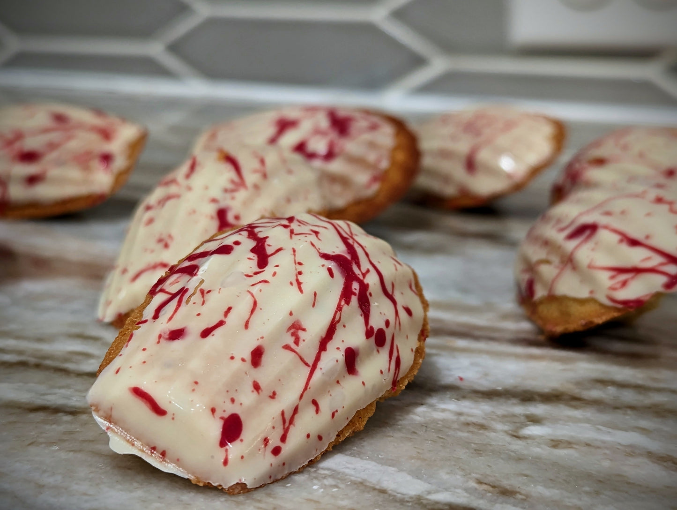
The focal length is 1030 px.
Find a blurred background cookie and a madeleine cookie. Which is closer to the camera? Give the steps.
Blurred background cookie: at (483, 153), depth ≈ 32.1 cm
Madeleine cookie: at (261, 352), depth ≈ 20.8 cm
Comparison: 20.8 < 32.1
Closer: madeleine cookie
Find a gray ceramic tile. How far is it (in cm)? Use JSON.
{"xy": [296, 53], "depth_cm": 44.9}
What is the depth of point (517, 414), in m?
0.227
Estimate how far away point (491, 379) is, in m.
0.239
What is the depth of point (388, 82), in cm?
44.4
